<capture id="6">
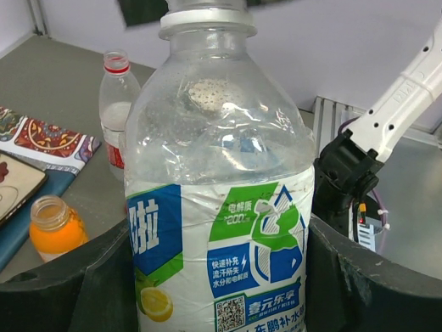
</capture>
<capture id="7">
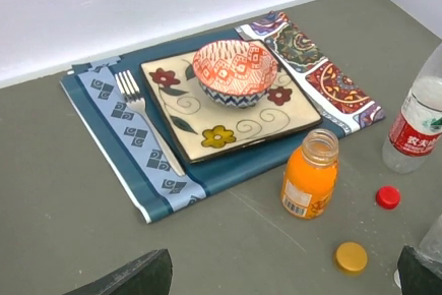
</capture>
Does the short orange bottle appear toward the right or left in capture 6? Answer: left
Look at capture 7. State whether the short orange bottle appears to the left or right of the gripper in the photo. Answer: right
